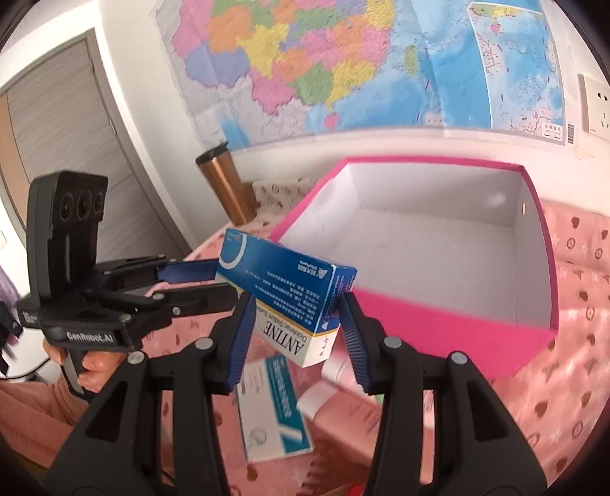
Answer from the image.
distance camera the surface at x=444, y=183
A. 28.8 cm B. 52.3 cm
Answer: A
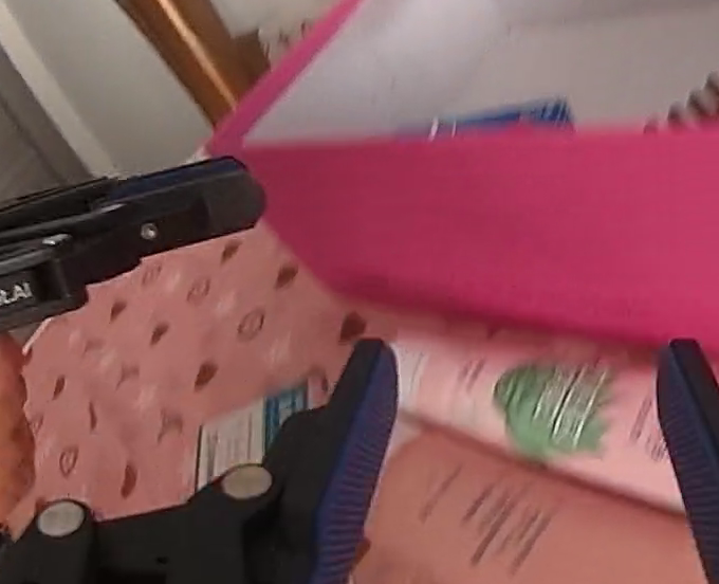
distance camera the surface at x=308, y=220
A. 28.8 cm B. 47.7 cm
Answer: A
